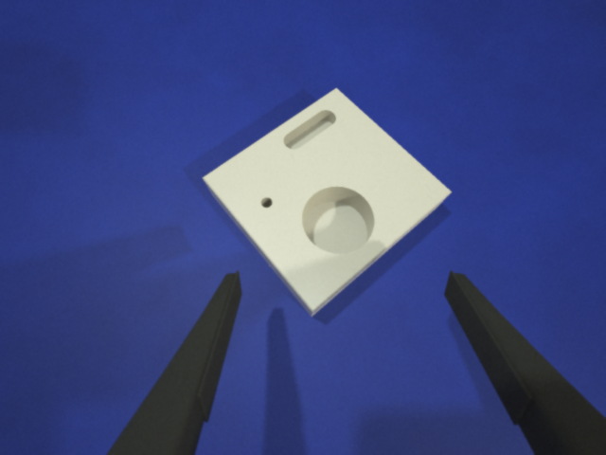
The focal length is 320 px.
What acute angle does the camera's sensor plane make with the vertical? about 69°
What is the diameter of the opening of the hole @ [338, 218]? about 3 cm
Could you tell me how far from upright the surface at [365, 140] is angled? about 90°
